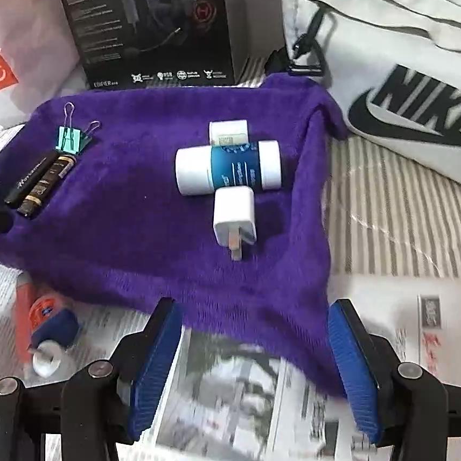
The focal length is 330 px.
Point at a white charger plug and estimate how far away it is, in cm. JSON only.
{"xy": [234, 218], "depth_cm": 20.4}
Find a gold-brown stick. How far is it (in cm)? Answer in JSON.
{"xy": [49, 183], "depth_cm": 27.2}
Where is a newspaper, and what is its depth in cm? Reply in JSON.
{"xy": [249, 420], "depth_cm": 15.4}
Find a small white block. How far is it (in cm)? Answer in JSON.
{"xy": [230, 132], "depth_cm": 26.3}
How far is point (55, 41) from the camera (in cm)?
32.6
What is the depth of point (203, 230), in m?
0.234
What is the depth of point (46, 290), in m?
0.212
